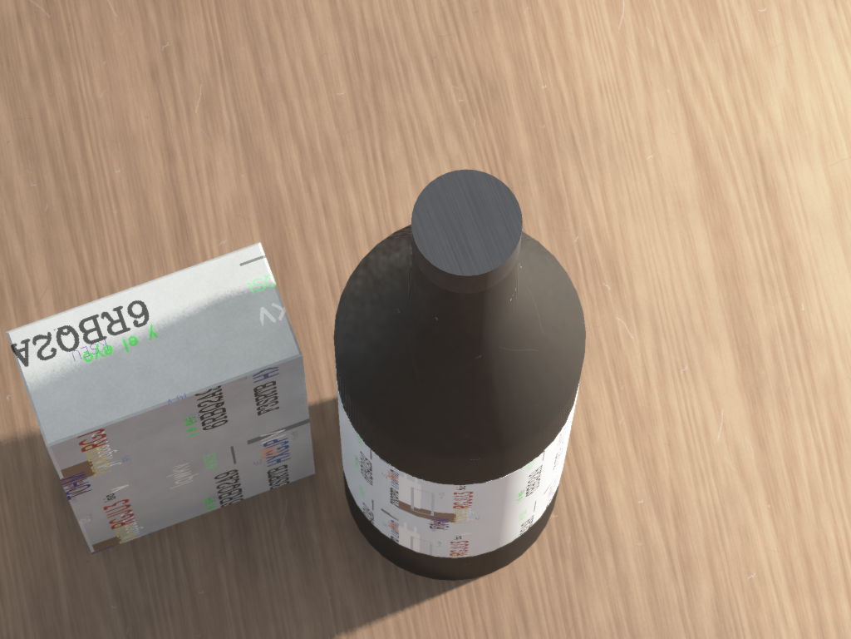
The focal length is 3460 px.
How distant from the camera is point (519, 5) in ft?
4.165

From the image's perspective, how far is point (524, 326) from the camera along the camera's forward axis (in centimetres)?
100.1

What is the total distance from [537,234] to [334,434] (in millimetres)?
104

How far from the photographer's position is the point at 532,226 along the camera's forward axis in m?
1.247

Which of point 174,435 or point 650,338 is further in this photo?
point 650,338

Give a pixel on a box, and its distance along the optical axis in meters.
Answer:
[169,397], 1.062 meters

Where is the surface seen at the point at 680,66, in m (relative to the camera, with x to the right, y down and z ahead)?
(0.093, -0.092, 1.264)

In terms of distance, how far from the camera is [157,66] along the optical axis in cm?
126.2

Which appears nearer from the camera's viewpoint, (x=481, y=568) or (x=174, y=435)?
(x=174, y=435)

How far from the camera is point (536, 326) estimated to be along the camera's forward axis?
100.7 centimetres

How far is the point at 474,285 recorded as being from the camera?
938mm

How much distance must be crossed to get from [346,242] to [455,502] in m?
0.180

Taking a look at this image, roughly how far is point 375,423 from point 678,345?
0.228 m

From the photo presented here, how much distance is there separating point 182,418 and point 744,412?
0.780ft

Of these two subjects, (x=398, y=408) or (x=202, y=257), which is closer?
(x=398, y=408)

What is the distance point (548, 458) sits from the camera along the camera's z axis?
1.091m

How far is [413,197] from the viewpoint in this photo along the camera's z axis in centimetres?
124.9

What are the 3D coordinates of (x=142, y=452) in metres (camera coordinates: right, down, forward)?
(-0.090, 0.042, 1.106)
